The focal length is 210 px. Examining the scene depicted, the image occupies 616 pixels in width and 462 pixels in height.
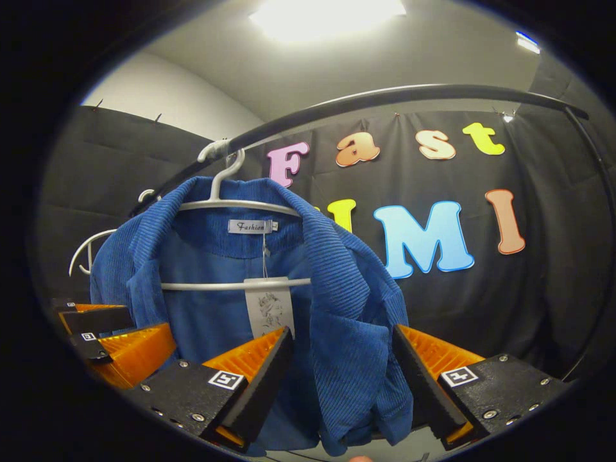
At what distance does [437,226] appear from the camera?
637 millimetres

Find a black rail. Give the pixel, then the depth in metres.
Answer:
[378,99], 0.138 metres

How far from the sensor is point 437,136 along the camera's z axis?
0.761 m

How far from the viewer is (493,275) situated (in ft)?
1.597

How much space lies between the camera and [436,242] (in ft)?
2.036

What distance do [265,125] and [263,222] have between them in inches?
4.69

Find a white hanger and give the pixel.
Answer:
(237, 206)

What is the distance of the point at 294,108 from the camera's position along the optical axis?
7.452 feet

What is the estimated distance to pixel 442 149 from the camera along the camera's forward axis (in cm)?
72.8

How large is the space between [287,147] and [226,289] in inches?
44.51

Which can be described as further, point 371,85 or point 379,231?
point 371,85

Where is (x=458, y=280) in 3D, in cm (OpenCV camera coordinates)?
(50.7, 19.2, 54.7)

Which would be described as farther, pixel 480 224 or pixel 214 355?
pixel 480 224

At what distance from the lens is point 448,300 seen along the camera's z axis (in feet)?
1.776

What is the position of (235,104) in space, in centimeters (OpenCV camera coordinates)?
(-98.0, -176.1, 197.9)

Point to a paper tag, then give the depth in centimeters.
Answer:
(268, 310), 20.3 centimeters

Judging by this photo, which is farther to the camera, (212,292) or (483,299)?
(483,299)

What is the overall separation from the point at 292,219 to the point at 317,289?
9.2 centimetres

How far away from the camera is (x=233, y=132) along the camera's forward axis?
2092 mm

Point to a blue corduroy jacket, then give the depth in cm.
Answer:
(340, 302), 17.0 cm

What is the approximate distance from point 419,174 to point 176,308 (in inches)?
35.73
